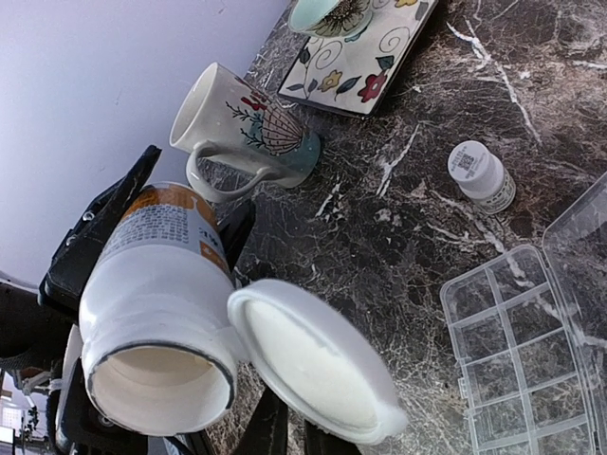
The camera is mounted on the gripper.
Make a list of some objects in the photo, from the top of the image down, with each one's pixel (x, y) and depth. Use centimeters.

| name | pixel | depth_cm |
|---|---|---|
| floral square plate | [351, 76] | 32.5 |
| white seashell mug | [224, 118] | 26.6 |
| small white bottle | [481, 175] | 14.8 |

